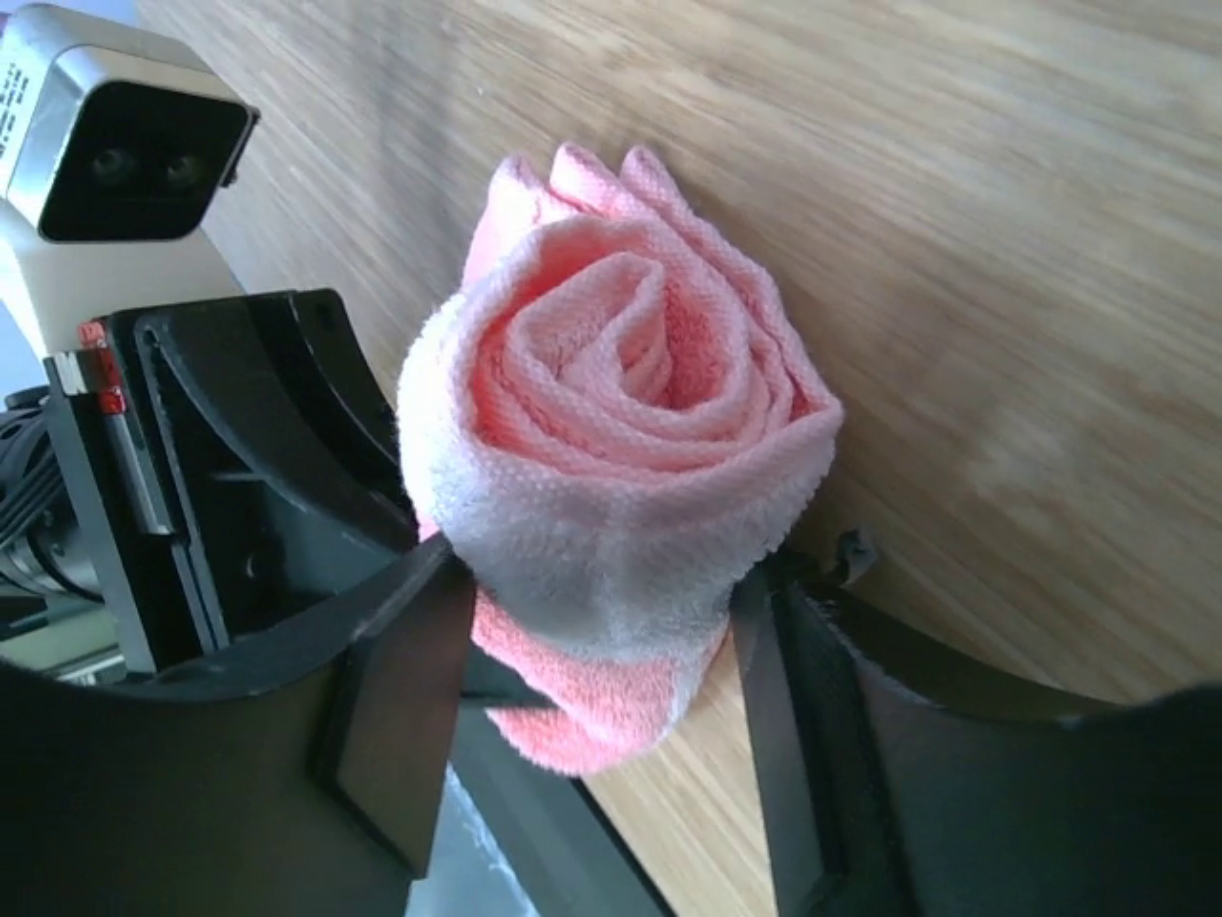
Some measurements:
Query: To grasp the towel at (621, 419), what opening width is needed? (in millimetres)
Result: 65
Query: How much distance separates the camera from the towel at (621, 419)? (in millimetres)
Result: 113
